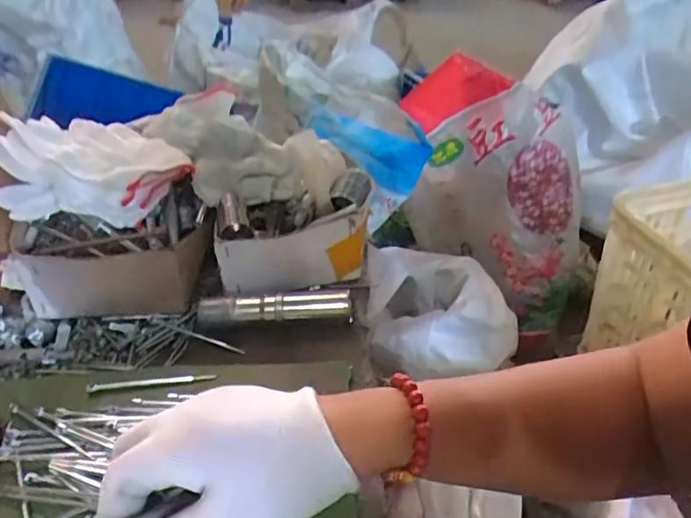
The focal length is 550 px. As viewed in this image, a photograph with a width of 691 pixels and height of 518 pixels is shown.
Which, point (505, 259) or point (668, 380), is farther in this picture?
point (505, 259)

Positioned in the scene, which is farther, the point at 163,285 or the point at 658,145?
the point at 658,145

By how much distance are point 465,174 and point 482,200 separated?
0.483 feet

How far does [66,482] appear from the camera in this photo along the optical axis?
1.080ft

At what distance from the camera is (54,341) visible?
0.432 metres

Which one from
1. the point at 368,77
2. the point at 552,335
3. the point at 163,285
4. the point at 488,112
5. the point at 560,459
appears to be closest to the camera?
the point at 560,459

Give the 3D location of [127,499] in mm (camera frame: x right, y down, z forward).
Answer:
(-98, 108, 246)

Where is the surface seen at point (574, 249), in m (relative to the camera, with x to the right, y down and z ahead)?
(0.483, -0.019, 1.155)

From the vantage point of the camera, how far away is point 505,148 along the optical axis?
1.059 metres

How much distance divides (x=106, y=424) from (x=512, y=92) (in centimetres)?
88.6

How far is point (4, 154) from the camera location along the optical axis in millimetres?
444

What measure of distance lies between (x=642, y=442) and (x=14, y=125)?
50.5cm

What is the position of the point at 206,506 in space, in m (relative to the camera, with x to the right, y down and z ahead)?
(-0.064, 0.113, 0.249)

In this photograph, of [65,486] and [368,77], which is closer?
[65,486]

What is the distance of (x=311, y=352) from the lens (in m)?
0.447

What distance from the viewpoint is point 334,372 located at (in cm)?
40.2

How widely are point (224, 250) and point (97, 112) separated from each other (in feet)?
3.077

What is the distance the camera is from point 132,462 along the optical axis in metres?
0.252

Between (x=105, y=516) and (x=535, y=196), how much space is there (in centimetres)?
95.3

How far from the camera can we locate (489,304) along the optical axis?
0.883 meters

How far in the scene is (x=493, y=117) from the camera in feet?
3.294

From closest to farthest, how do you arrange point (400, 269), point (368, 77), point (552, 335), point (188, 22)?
point (400, 269) < point (552, 335) < point (368, 77) < point (188, 22)

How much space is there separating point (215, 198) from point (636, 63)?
1.349m
